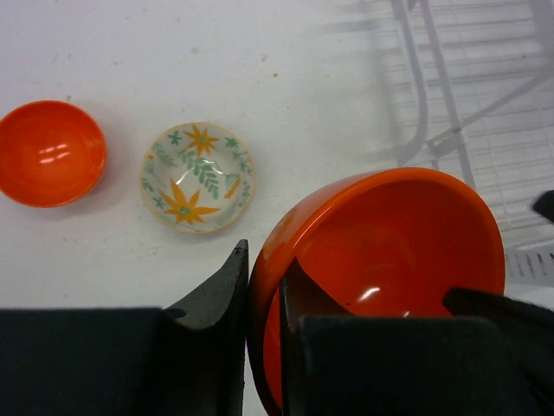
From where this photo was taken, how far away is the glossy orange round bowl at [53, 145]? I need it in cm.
Approximately 36.6 centimetres.
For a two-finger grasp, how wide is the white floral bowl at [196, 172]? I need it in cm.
Approximately 12.0 centimetres.
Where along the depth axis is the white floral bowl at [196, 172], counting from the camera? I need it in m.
Approximately 0.405 metres.
